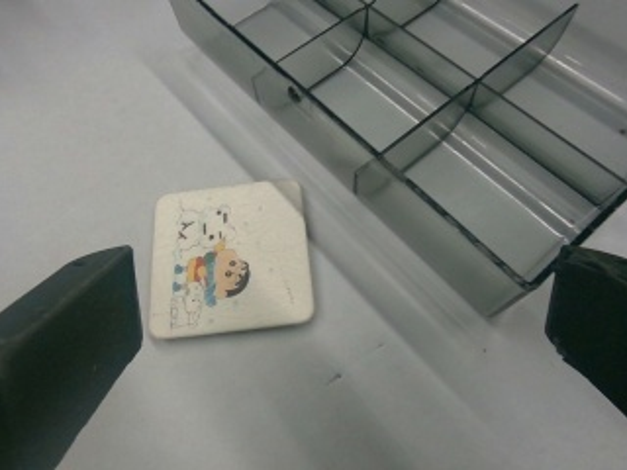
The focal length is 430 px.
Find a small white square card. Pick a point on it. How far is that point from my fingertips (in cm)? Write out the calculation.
Where the fingertips would meet: at (338, 259), depth ≈ 11.2 cm
Small white square card: at (232, 273), depth ≈ 15.3 cm
Ahead = object depth - fingertip depth = 15.3 - 11.2 = 4.1 cm
Right of the fingertips ≈ -3.5 cm
Down from the fingertips ≈ 0.7 cm
Total distance = sqrt(ahead^2 + right^2 + down^2) = sqrt(4.1^2 + (-3.5)^2 + 0.7^2) = 5.4 cm
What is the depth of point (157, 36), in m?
0.218
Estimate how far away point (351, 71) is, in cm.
19.5
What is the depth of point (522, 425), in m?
0.130
